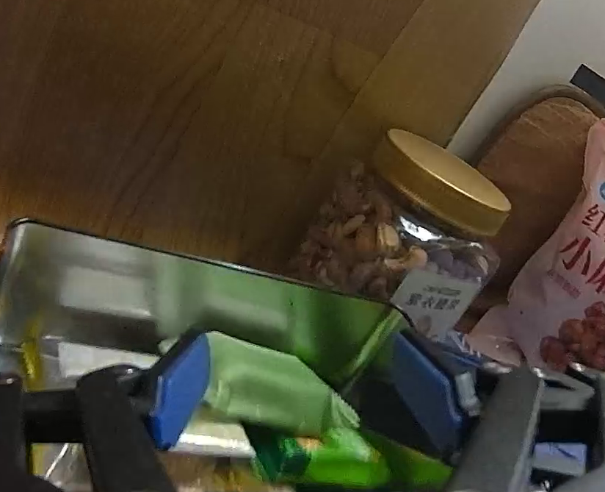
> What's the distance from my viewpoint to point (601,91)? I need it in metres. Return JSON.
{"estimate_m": 0.392}
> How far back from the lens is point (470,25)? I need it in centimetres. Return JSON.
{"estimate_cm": 31.5}
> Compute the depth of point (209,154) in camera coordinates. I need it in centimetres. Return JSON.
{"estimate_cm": 32.5}
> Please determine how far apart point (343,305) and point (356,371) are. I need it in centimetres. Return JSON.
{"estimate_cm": 4.8}
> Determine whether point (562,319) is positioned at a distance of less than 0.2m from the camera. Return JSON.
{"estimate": false}
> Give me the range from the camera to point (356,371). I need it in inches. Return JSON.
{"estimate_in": 12.2}
